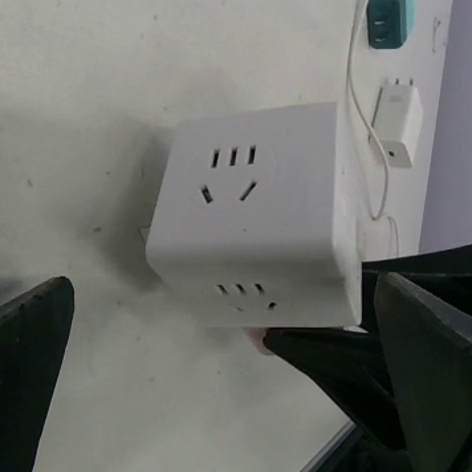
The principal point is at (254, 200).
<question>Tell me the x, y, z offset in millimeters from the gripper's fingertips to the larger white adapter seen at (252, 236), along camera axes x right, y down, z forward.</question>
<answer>(8, -14, -1)</answer>
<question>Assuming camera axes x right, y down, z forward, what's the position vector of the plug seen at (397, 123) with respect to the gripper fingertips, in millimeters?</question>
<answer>(130, -89, 290)</answer>
